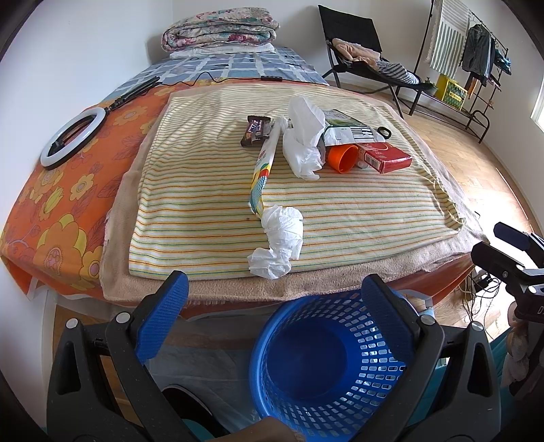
Question: How far is it from the surface at (213, 207) over to the surface at (238, 298)?
Answer: 11cm.

Question: camera to the surface at (397, 274) distance pls
Answer: 21cm.

Question: So how much further back is the surface at (411, 60) than the surface at (264, 271), then?
Answer: 103cm.

Question: I'd like the distance from the camera to the surface at (242, 348).
Answer: 40cm.

Question: How far into the scene is the surface at (238, 298), counting from the camera?
Answer: 17cm.

